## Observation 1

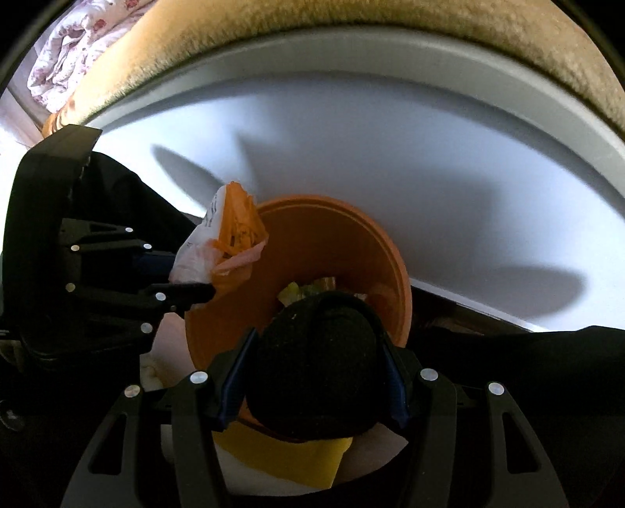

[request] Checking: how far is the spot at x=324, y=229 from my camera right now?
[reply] From the look of it, the spot at x=324, y=229 is 0.291 meters from the camera.
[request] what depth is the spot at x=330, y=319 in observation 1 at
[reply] The spot at x=330, y=319 in observation 1 lies at roughly 0.096 meters from the camera.
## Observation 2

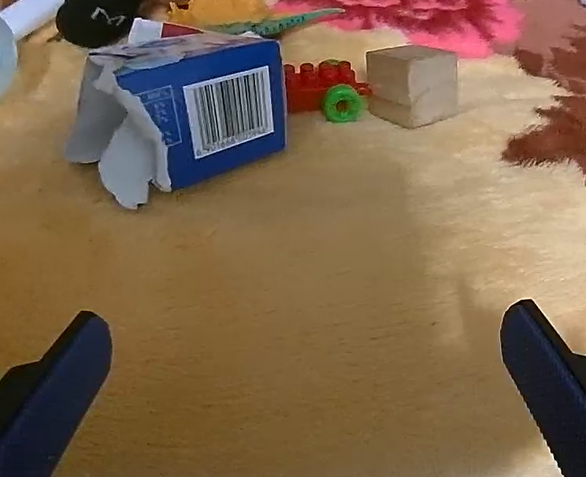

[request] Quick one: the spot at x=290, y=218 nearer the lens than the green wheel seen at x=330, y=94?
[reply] yes
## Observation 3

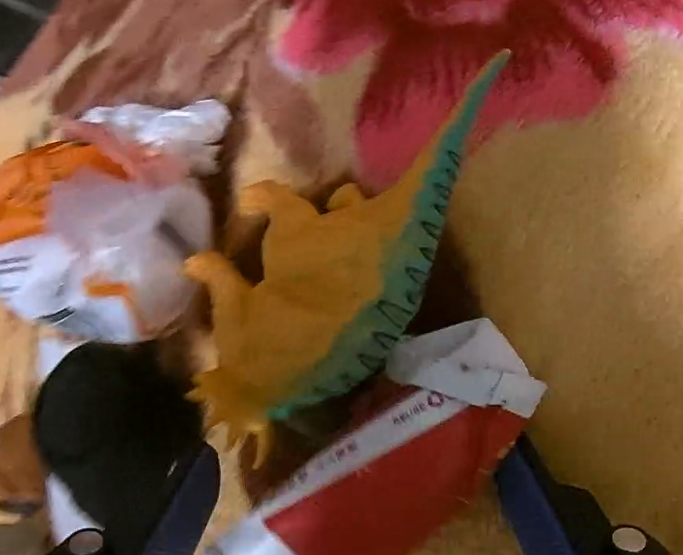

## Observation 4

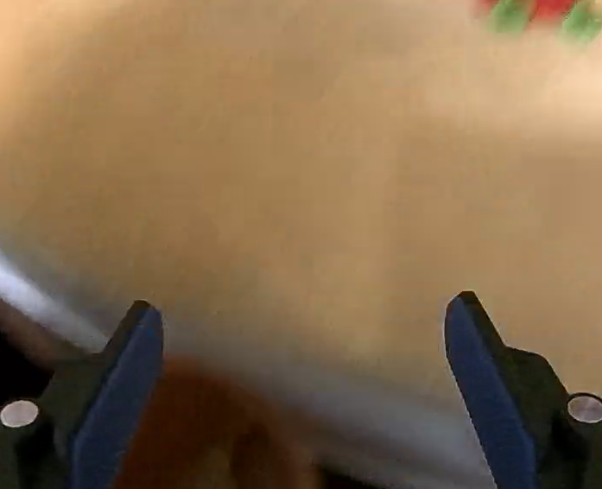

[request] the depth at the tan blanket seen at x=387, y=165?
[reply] Relative to the camera, the tan blanket seen at x=387, y=165 sits at a depth of 0.172 meters.
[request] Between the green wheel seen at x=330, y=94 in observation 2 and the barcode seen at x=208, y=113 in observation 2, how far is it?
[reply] A straight line from the barcode seen at x=208, y=113 in observation 2 to the green wheel seen at x=330, y=94 in observation 2 would be 0.077 meters long.
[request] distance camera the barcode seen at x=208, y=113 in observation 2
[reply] From where the picture was taken, the barcode seen at x=208, y=113 in observation 2 is about 0.177 meters away.
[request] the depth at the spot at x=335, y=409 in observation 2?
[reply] From the lens, the spot at x=335, y=409 in observation 2 is about 0.134 meters away.
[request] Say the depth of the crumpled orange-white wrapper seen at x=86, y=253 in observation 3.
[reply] The range from the camera to the crumpled orange-white wrapper seen at x=86, y=253 in observation 3 is 0.120 meters.
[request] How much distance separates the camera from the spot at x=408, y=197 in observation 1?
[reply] Seen from the camera, the spot at x=408, y=197 in observation 1 lies at a depth of 0.189 meters.
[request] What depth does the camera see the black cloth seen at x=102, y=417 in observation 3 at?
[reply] Seen from the camera, the black cloth seen at x=102, y=417 in observation 3 lies at a depth of 0.126 meters.
